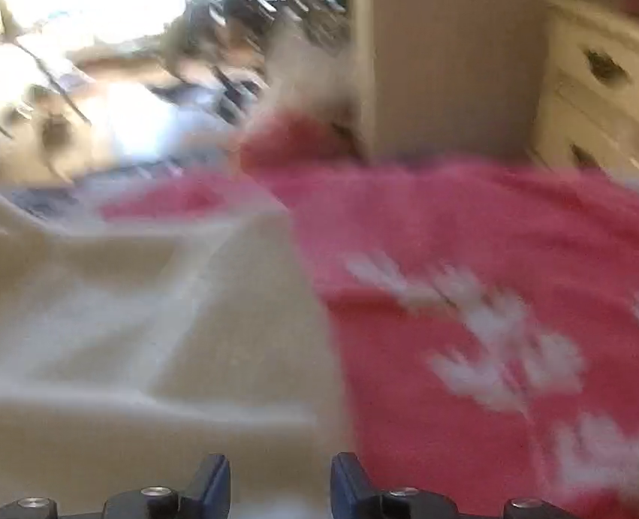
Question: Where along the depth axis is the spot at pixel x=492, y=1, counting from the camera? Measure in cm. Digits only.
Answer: 111.6

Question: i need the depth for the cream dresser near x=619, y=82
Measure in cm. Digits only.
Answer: 79.8

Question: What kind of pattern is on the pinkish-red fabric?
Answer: It has a pale, whitish leaf or flower pattern.

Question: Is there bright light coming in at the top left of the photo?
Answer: Yes, the top left of the photo is very brightly lit.

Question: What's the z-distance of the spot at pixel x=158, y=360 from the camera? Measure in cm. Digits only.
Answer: 20.7

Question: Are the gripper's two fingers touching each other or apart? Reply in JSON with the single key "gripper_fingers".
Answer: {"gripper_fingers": "apart"}

